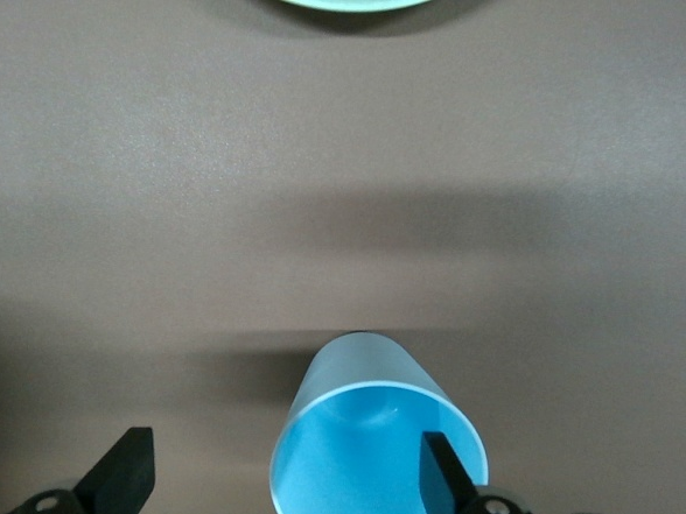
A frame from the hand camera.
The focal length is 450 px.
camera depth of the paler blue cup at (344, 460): 8.7 inches
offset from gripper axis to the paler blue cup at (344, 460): right 1.0 inches, down 1.2 inches
